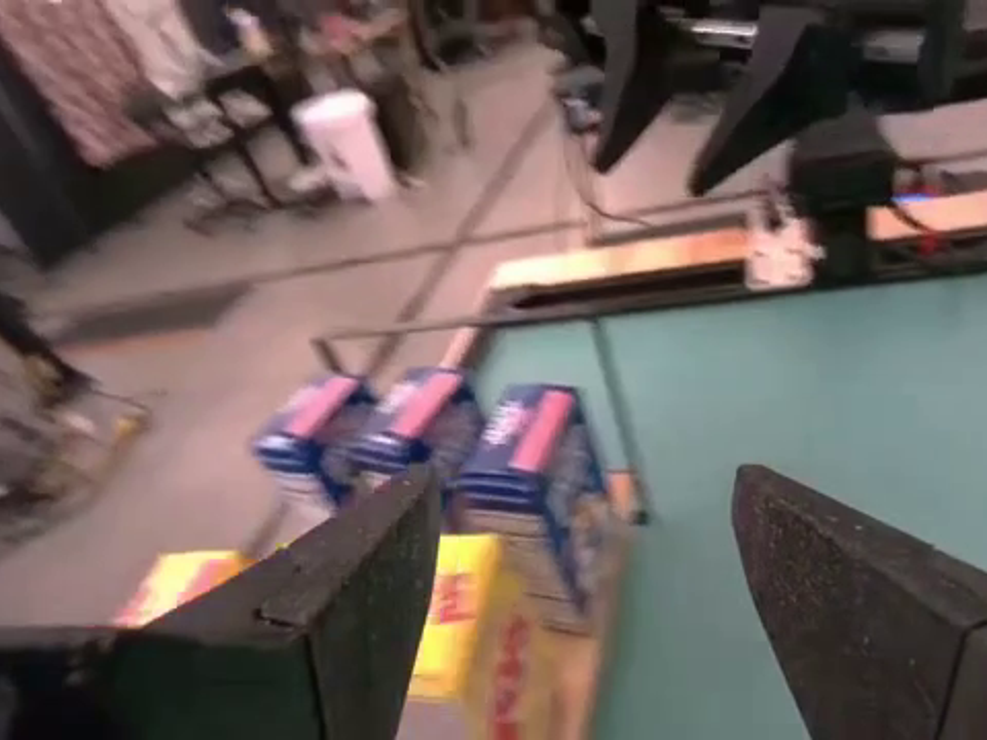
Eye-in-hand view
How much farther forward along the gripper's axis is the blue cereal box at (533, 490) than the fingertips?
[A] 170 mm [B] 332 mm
A

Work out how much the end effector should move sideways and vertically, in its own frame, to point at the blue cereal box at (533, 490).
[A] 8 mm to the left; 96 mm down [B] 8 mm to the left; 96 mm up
A

